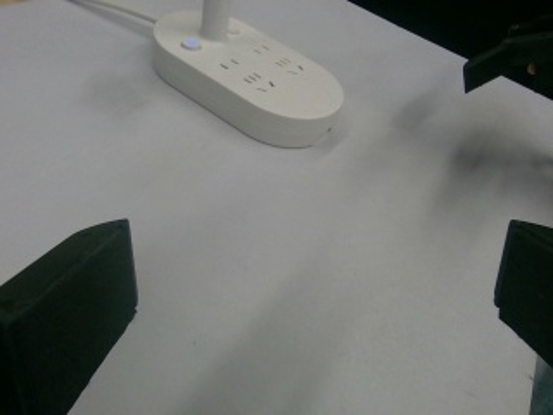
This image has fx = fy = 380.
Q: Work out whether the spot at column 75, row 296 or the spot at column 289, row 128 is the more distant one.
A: the spot at column 289, row 128
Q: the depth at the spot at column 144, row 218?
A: around 9.0 inches
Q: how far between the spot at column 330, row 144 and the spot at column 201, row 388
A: around 8.4 inches
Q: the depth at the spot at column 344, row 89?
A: around 14.9 inches
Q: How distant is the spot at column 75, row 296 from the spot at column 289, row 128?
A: around 9.2 inches
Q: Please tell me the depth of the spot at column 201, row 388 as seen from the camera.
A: around 7.0 inches
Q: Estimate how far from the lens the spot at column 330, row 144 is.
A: around 12.4 inches
